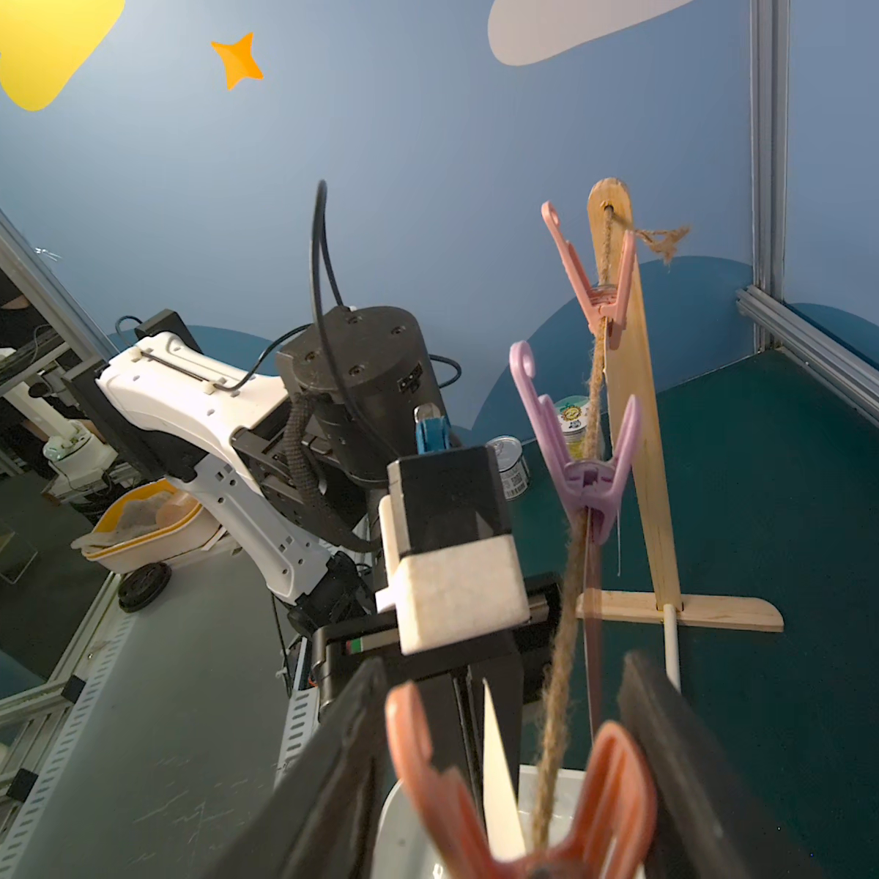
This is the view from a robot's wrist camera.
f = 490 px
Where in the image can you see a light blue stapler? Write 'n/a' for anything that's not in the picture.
n/a

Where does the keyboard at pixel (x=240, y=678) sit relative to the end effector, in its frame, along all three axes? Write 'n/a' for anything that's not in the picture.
n/a

